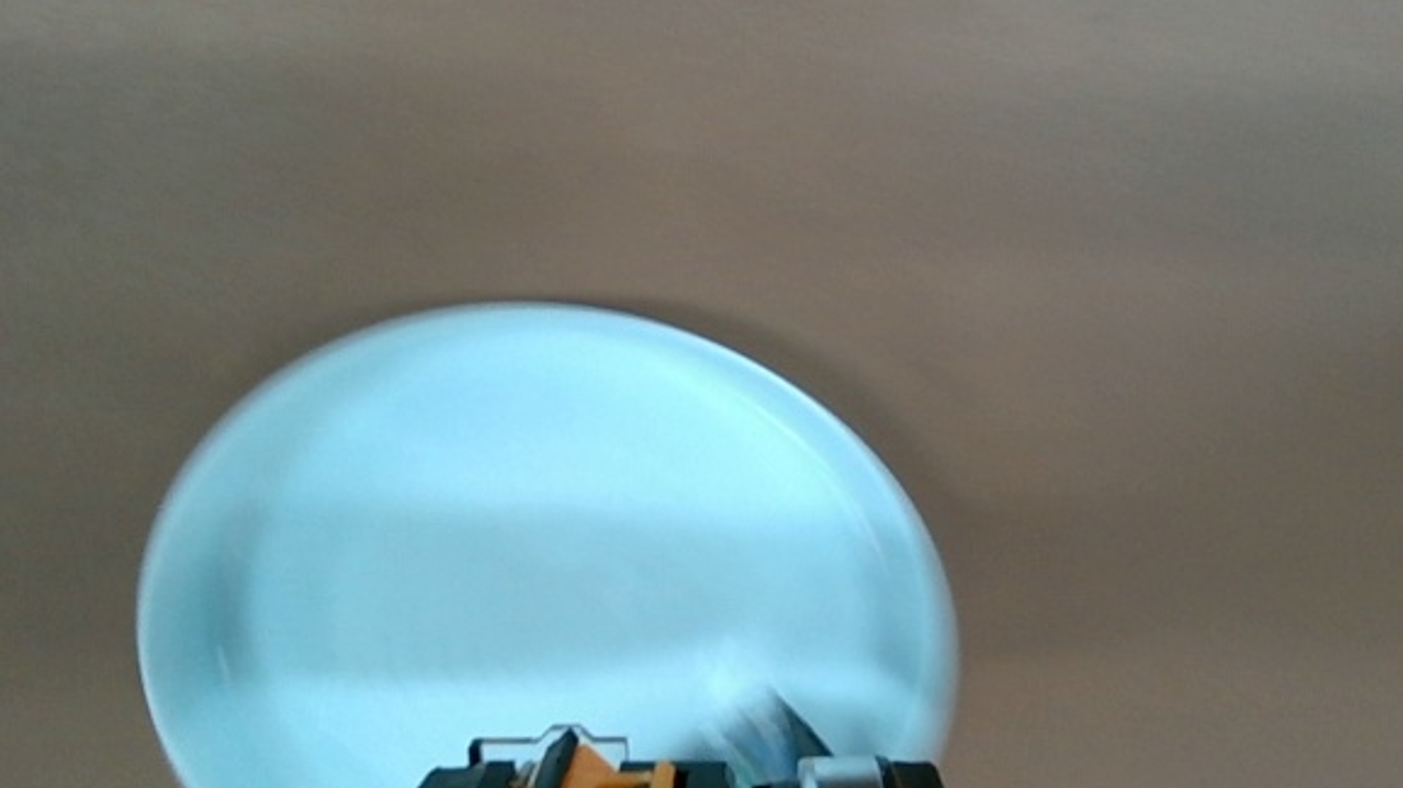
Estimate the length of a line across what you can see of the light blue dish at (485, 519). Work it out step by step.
True span ≈ 17.2 cm
Edges: (140, 637), (900, 493)
Span in the image = √((900 − 140)² + (637 − 493)²) = 774 px
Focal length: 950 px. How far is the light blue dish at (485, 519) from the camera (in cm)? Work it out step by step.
Distance from the camera = focal length × true span / span in the image = 950 × 17.2 / 774 = 21.1 cm
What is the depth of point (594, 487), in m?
0.217
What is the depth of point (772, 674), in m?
0.240
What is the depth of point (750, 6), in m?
0.182
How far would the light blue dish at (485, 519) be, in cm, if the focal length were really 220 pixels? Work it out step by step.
Distance from the camera = focal length × true span / span in the image = 220 × 17.2 / 774 = 4.9 cm
